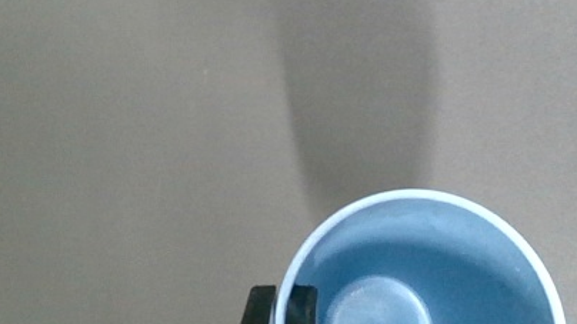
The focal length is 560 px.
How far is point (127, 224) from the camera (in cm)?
34.6
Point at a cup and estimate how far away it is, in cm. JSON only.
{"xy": [419, 271], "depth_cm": 20.5}
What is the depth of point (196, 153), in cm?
32.8
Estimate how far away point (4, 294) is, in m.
0.38
